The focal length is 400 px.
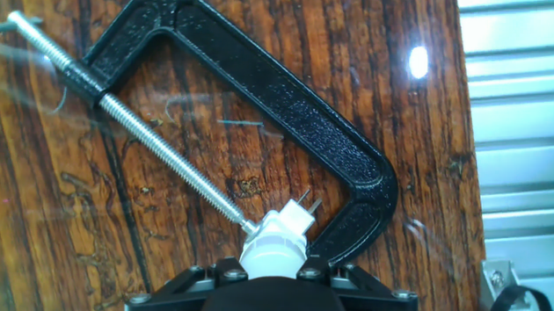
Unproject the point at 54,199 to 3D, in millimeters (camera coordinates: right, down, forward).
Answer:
(-203, 41, 367)

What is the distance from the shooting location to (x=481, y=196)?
356 mm

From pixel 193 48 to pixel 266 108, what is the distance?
0.081m

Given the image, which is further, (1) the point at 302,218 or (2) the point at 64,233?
(2) the point at 64,233

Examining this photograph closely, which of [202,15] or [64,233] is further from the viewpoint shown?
[64,233]

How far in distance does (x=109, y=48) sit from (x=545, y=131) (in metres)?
0.387

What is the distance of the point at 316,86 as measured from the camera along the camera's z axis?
35.3 cm

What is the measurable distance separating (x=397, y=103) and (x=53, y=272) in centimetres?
35.0

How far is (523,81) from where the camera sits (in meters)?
0.348

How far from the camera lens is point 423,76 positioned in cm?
34.9

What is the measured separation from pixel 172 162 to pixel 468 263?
0.278m

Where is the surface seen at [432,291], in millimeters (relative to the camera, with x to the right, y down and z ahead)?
(141, 124, 363)

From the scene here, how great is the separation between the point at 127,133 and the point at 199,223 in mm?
103

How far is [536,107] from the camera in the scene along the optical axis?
350 mm

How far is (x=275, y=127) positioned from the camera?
0.356 m

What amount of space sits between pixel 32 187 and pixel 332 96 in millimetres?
285

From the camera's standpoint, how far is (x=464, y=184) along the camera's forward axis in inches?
13.96

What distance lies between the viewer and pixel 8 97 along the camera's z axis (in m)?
0.359

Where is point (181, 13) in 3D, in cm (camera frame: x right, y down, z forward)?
(-8.2, -12.2, 34.2)

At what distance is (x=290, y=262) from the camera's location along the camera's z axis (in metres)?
0.222

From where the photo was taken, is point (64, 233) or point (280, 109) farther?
point (64, 233)
